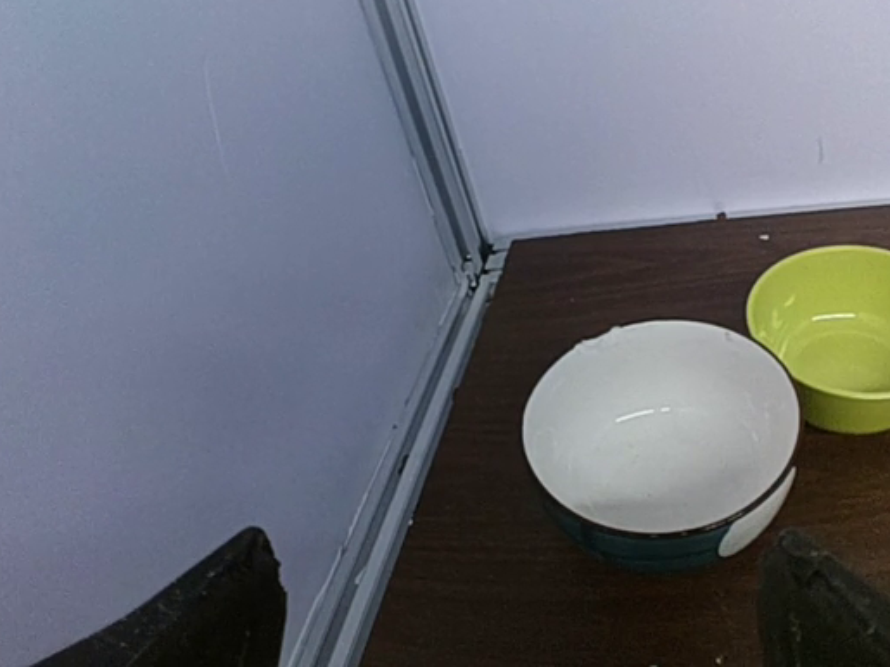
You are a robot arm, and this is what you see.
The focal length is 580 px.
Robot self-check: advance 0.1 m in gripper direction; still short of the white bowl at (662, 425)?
Yes
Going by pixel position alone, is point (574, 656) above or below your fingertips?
Below
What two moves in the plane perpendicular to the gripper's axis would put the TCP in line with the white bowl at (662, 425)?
Right: 2.7 in; down: 3.5 in
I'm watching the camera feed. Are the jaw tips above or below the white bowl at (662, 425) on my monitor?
Below
